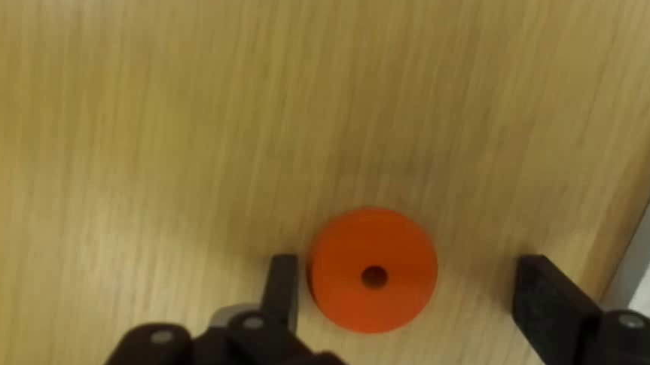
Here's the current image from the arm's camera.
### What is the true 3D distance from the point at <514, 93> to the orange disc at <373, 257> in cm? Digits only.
5.9

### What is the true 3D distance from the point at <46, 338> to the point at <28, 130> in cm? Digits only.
6.2

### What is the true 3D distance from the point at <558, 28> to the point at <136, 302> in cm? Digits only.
13.9

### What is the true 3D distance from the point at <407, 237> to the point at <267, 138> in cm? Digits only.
4.7

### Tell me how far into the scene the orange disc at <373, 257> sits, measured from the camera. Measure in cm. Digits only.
15.2

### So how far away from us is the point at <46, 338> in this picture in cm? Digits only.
16.0

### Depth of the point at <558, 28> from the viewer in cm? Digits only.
15.0

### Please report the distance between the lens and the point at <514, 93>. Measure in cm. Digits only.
15.2

